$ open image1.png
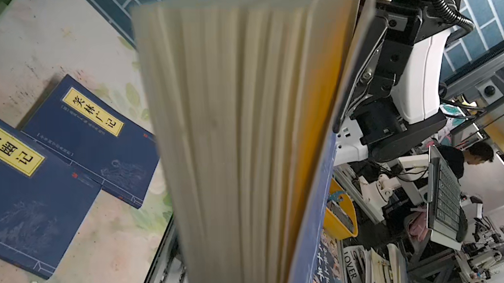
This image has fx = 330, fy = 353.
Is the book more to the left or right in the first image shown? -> left
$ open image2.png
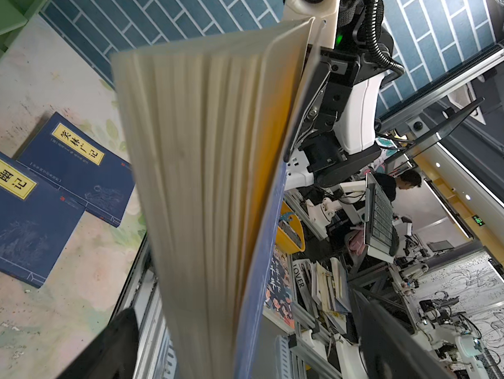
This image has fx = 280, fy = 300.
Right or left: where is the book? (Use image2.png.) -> left
